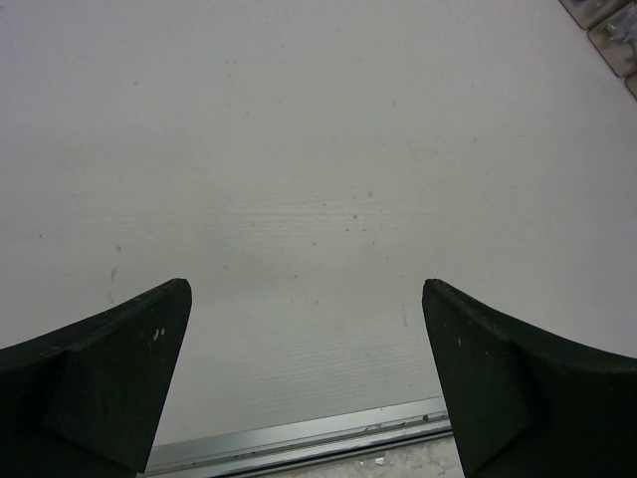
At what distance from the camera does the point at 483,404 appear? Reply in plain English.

Somewhere near 9.6 cm.

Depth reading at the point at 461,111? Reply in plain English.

About 43.3 cm.

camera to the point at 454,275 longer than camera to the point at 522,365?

yes

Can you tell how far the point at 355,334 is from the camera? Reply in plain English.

Somewhere near 37.6 cm.

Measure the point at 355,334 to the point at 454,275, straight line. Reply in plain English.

approx 12.4 cm

